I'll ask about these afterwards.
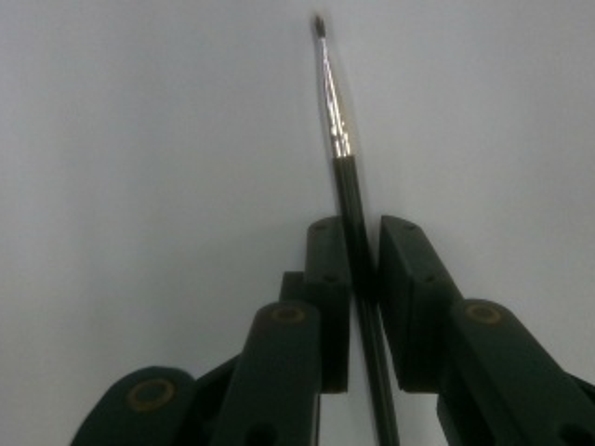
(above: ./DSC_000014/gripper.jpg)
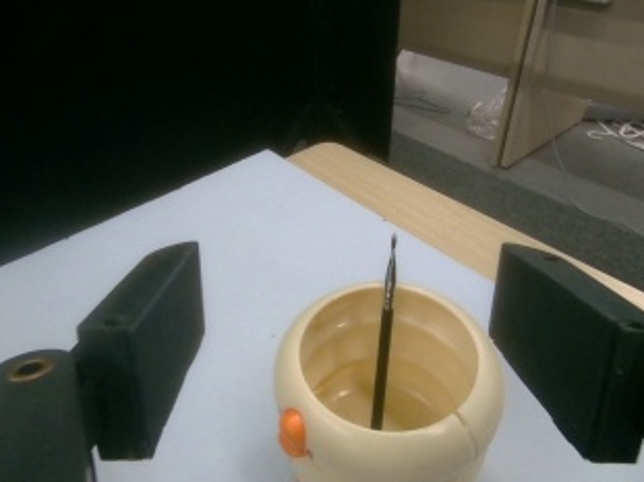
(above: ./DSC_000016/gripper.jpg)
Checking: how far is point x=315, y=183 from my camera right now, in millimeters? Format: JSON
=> {"answer_mm": 498}
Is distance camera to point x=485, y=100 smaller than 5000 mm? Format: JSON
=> {"answer": true}
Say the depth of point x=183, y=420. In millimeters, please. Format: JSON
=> {"answer_mm": 286}
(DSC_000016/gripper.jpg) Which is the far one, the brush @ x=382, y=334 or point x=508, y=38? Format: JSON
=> {"answer": "point x=508, y=38"}
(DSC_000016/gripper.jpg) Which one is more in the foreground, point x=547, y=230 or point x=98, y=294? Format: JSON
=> {"answer": "point x=98, y=294"}
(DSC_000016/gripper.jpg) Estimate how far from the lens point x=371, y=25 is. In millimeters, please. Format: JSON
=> {"answer_mm": 1153}
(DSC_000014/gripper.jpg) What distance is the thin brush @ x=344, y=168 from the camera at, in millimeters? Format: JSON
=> {"answer_mm": 108}
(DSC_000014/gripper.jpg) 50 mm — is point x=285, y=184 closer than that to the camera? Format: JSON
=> {"answer": false}
